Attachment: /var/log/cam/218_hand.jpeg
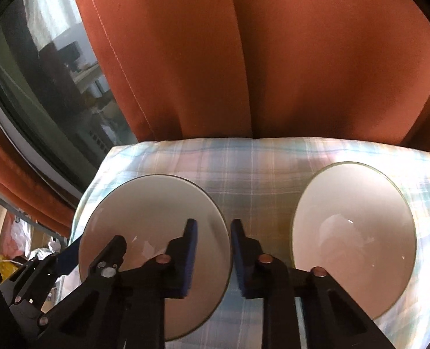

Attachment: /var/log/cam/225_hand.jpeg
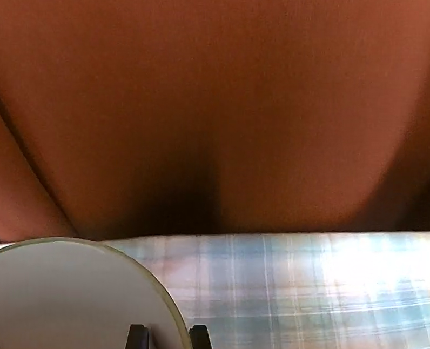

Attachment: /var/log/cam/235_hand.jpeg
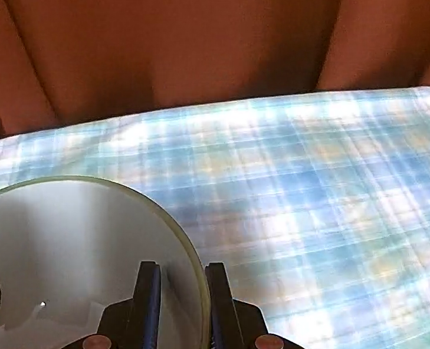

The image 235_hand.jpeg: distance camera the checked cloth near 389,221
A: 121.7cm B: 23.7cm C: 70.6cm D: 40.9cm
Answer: D
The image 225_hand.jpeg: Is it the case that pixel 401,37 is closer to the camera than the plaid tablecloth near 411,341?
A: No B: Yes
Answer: B
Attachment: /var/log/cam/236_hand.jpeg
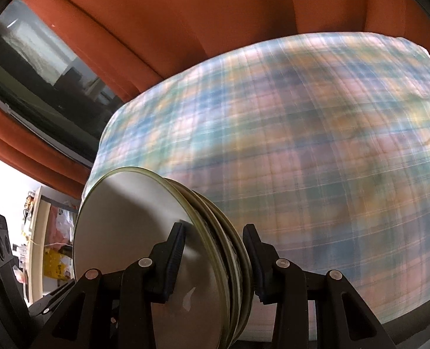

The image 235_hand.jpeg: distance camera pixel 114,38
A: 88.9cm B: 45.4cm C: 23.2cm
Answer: B
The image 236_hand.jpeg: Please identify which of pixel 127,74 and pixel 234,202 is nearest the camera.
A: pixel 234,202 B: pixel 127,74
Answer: A
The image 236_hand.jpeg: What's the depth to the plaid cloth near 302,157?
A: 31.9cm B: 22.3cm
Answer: B
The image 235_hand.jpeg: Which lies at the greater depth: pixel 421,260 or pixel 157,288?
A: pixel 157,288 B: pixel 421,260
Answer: B
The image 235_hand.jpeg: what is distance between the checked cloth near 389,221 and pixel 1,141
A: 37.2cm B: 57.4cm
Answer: B
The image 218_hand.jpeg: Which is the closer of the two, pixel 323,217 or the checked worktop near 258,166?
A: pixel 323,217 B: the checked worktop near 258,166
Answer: A
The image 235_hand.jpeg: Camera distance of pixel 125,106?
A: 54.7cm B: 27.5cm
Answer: A
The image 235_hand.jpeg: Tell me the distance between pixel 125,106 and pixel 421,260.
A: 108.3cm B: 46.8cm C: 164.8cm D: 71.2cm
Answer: B
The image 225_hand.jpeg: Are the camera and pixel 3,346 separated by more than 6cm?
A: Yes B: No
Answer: A
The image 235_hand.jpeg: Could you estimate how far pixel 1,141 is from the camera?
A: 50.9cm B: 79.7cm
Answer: A
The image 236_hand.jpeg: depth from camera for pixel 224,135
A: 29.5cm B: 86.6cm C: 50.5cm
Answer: A
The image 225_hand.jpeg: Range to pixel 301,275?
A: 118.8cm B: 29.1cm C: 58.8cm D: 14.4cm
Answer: B
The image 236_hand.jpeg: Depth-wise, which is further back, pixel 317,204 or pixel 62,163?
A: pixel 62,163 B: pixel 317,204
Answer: A
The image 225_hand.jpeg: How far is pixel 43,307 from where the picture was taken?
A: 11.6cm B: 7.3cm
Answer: A
